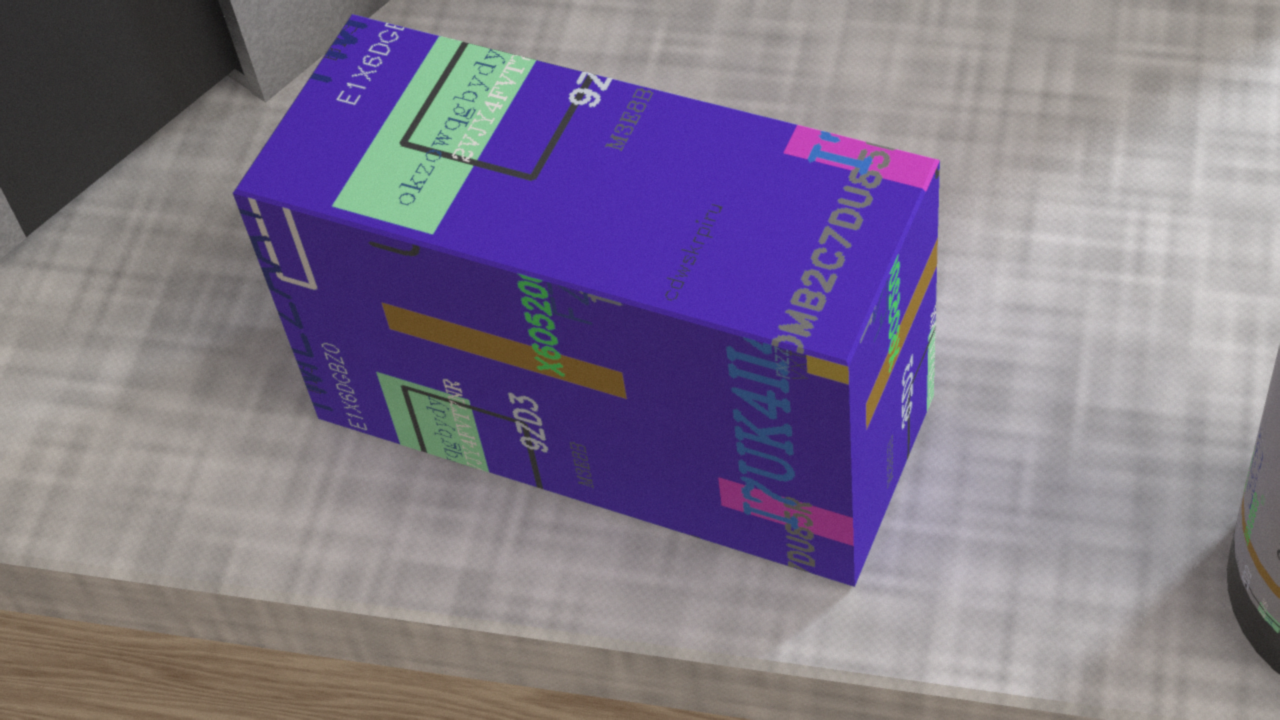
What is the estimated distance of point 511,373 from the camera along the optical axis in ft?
1.61

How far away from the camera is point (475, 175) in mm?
472

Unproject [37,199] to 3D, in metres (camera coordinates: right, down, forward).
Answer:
(-0.162, -0.043, 0.582)

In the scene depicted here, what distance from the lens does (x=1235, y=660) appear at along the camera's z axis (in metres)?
0.49

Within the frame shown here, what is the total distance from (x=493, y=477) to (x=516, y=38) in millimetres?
150

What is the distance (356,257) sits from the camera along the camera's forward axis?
47.7cm

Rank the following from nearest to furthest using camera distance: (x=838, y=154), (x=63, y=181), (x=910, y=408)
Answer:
(x=838, y=154), (x=910, y=408), (x=63, y=181)

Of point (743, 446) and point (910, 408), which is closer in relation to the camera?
point (743, 446)

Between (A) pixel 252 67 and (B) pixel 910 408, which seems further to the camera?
(A) pixel 252 67

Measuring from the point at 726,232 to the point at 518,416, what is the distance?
0.08 m

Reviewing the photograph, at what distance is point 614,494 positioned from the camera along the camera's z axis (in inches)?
20.33

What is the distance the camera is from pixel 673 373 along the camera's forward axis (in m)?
0.46

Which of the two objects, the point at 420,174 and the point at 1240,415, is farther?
the point at 1240,415

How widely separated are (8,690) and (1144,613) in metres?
1.26

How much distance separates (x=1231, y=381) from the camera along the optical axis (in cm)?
53.0

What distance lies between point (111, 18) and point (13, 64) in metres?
0.03

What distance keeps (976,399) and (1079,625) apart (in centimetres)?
6.6

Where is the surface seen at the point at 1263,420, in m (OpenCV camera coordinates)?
(0.129, 0.013, 0.449)

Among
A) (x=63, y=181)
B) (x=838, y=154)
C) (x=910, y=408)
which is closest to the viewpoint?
(x=838, y=154)

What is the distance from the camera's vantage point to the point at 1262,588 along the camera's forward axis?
46.9 cm

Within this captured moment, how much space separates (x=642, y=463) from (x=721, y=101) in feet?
0.46

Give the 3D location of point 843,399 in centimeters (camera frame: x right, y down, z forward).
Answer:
(4.2, 0.8, 44.4)

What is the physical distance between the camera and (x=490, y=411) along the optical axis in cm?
50.8
